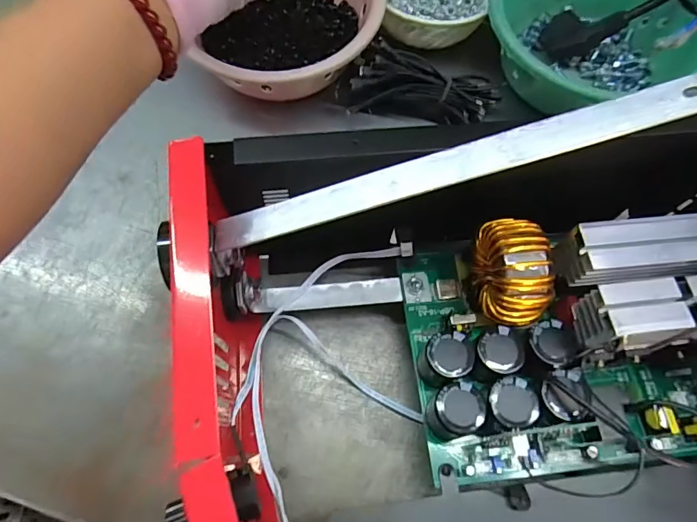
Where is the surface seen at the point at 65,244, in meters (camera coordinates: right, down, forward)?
(-0.220, -0.013, 0.366)

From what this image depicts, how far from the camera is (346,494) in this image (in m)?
0.307

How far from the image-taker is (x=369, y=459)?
0.317m

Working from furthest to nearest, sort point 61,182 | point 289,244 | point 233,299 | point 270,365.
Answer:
point 289,244 → point 270,365 → point 233,299 → point 61,182

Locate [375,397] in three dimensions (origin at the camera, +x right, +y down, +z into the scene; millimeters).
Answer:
(19, 96, 329)

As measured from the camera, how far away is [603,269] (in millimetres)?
265

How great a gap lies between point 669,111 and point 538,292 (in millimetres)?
124

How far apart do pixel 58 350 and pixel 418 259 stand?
0.266m

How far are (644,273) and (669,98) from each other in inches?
4.33

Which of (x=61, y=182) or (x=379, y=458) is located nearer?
(x=61, y=182)

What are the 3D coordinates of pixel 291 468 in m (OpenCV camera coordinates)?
(-0.038, 0.138, 0.312)

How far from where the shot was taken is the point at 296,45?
42.8cm

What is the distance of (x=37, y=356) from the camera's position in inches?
13.06

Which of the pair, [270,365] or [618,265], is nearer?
[618,265]

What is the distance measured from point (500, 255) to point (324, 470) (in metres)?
0.181

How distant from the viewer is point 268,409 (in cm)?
32.7

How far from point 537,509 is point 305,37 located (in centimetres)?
41.3

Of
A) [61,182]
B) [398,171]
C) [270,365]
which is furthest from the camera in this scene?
[270,365]

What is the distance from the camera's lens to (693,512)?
0.933 feet

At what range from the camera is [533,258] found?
10.93 inches

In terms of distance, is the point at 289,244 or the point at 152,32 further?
the point at 289,244

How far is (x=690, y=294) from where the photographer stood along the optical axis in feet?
0.859

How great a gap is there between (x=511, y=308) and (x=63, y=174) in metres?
0.262
